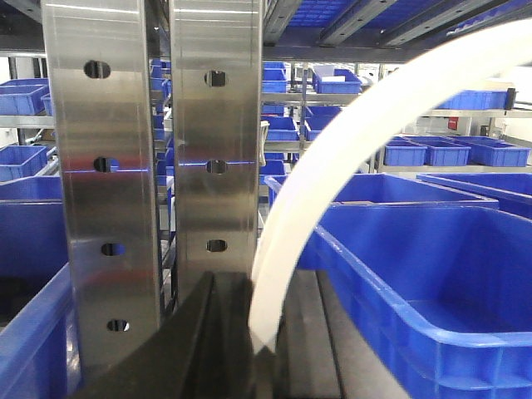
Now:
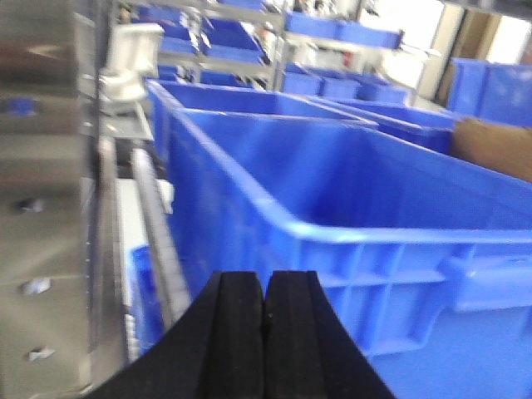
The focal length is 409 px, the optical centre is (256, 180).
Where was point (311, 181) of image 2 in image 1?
[432, 265]
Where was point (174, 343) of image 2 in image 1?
on the gripper
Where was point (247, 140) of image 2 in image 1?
[363, 230]
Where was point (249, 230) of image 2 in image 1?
[385, 331]
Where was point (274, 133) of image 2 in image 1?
[389, 221]
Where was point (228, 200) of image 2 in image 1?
[359, 299]
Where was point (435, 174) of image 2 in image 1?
out of view
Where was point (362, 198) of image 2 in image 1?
[492, 282]
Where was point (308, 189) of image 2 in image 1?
[431, 273]
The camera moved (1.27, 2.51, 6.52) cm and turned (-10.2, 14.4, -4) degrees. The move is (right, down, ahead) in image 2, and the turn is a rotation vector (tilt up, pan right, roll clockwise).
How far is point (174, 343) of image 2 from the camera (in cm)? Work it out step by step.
In image 1: it moves with the camera, so can't triangulate
Depth ≈ 8.1 cm
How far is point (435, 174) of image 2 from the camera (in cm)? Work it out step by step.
In image 1: out of view, so can't triangulate
Depth ≈ 52.3 cm
